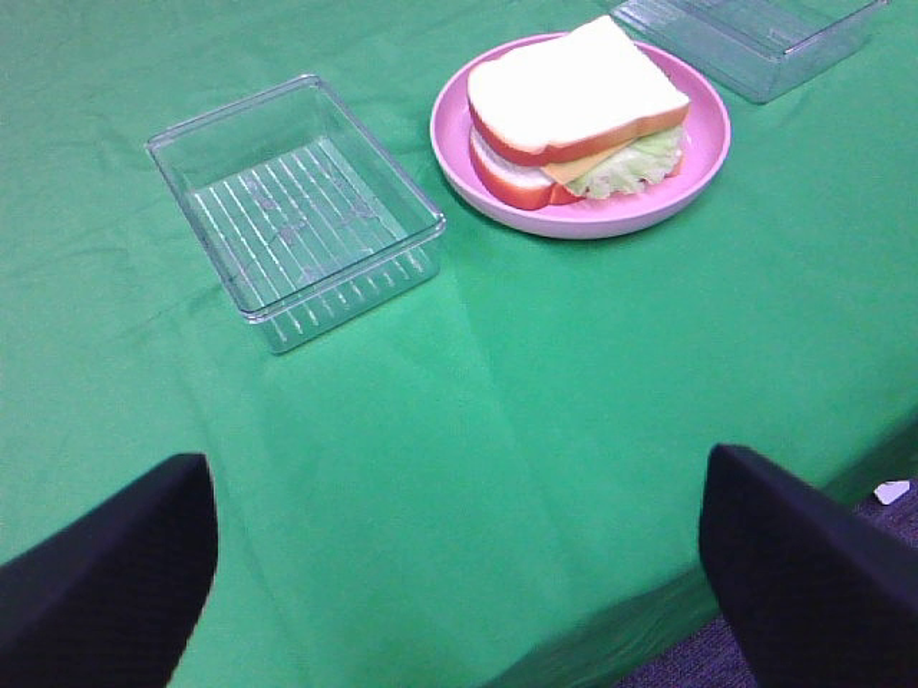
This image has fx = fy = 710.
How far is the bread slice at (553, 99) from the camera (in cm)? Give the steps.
Actual span ≈ 13.3 cm
Opposite edges: (474, 127), (655, 65)
Span in the image = √((655 - 474)² + (127 - 65)²) = 191 px
Distance = focal length · actual span / span in the image = 710 · 13.3 / 191 = 49.4 cm
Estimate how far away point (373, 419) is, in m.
0.403
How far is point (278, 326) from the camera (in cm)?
41.8
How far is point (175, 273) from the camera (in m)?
0.479
